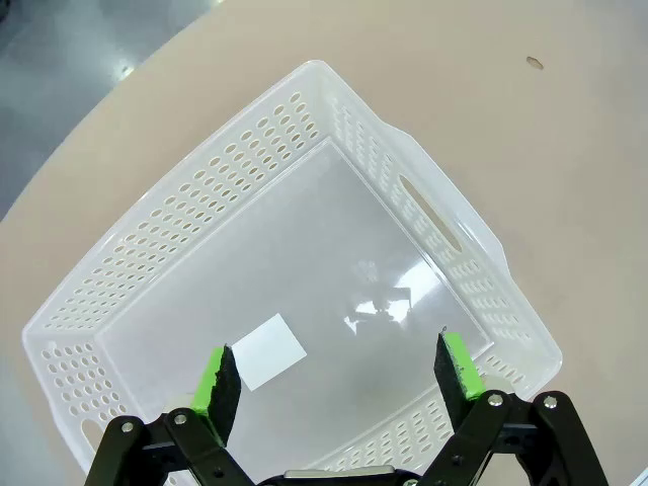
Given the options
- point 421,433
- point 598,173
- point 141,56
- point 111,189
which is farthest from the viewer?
point 141,56

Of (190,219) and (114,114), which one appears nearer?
(190,219)

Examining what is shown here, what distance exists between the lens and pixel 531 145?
0.777ft

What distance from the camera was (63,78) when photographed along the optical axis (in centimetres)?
140.3

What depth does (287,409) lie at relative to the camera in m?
0.241

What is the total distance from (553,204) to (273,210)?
0.205 metres

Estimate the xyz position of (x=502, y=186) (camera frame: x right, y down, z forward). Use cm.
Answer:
(12.7, -4.4, 23.7)

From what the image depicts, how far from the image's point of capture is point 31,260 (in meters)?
0.292

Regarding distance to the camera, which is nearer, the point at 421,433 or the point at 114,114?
the point at 421,433

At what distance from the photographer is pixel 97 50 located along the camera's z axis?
1.386 meters

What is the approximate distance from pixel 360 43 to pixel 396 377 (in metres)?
0.255

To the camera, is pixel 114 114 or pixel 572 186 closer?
pixel 572 186

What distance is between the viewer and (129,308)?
0.268 m

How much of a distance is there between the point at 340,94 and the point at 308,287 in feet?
0.416

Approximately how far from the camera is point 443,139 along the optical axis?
0.809 feet

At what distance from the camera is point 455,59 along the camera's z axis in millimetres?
252

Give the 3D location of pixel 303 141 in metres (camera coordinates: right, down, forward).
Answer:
(-0.014, -0.074, 0.246)

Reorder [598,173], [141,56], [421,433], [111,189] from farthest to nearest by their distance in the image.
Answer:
[141,56]
[111,189]
[598,173]
[421,433]

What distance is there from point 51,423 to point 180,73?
0.371m

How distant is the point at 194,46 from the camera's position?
28.8 cm

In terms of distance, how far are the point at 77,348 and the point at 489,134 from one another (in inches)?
14.31

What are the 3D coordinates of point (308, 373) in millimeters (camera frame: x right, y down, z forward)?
(-10, 86, 242)

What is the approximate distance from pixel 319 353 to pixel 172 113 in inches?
9.00
